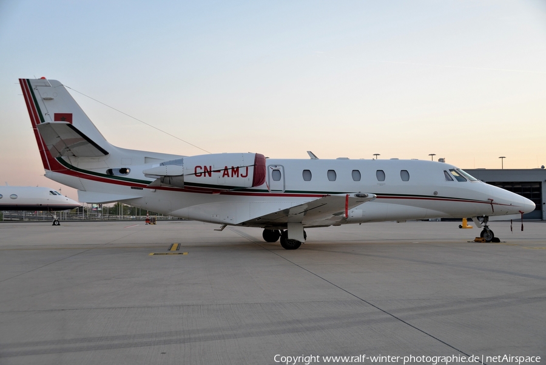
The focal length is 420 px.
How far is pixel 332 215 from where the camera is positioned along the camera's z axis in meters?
13.1

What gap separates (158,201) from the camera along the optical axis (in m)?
13.8

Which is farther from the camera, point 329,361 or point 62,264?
point 62,264

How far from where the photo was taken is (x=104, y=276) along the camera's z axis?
28.6ft

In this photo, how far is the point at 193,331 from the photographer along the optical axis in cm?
491

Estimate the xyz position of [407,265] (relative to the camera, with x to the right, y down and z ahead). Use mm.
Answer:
(3277, 2012, 10250)

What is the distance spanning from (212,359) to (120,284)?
14.5 ft

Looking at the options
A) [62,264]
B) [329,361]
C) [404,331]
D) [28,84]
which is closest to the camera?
[329,361]

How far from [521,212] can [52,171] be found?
1716 cm

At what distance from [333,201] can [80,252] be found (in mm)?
8186

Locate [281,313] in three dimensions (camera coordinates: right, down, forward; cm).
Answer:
(12, 178, 573)

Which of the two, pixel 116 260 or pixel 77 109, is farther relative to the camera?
pixel 77 109

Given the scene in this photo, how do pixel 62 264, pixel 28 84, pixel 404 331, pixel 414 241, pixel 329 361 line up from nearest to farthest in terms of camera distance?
pixel 329 361, pixel 404 331, pixel 62 264, pixel 28 84, pixel 414 241

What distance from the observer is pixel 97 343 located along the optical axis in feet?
14.7

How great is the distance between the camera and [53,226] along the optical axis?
33094 mm

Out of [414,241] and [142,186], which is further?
[414,241]

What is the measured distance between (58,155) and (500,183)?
43.6 meters

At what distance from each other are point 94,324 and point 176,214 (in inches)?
350

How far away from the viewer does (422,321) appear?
525cm

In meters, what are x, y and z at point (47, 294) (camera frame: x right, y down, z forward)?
(-3.74, 1.85, 6.96)

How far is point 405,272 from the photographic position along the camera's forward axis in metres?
9.03

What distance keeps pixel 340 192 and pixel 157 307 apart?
9539 mm

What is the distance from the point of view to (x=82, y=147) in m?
13.2
